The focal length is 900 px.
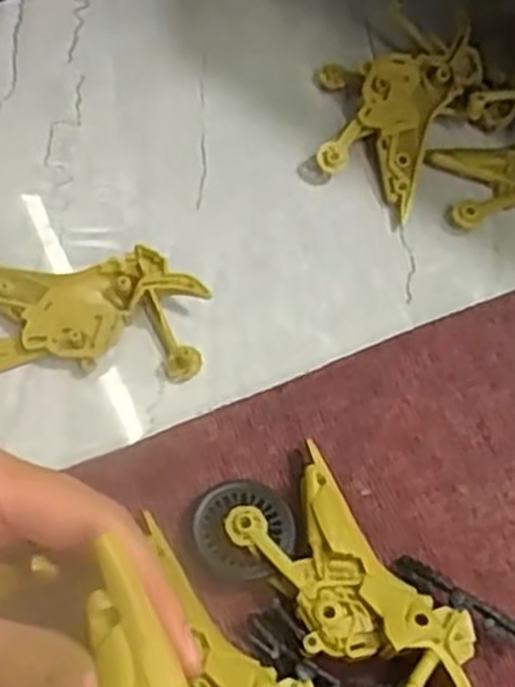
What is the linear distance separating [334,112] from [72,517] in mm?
275

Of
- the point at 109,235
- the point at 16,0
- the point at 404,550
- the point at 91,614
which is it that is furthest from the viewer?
the point at 16,0

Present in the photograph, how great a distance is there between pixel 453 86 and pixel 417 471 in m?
0.180

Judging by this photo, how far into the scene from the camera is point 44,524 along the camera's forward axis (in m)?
0.211

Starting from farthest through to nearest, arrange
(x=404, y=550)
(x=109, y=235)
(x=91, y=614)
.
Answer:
1. (x=109, y=235)
2. (x=404, y=550)
3. (x=91, y=614)

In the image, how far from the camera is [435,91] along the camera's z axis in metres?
0.414

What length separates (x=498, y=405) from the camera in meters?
0.362

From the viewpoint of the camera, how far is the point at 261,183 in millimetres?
404

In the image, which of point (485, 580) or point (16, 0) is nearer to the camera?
point (485, 580)

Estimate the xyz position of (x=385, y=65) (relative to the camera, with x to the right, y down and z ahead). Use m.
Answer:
(0.055, -0.122, 0.407)

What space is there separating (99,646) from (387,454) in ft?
0.583

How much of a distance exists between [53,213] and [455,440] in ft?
0.627

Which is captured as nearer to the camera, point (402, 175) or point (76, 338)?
point (76, 338)

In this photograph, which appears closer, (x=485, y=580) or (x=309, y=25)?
(x=485, y=580)

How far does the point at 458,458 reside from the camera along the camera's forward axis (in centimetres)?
35.1

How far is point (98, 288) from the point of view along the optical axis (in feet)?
1.173

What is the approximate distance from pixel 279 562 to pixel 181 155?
18.9 centimetres

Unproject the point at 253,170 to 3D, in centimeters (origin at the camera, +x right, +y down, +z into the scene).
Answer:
(-0.2, -7.7, 40.6)

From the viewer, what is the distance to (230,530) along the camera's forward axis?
31.2cm

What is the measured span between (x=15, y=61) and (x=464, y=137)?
0.211 metres

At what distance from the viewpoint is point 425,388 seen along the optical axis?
0.360 m

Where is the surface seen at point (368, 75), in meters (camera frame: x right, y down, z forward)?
(0.048, -0.117, 0.405)

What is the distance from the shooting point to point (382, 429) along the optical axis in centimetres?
35.0
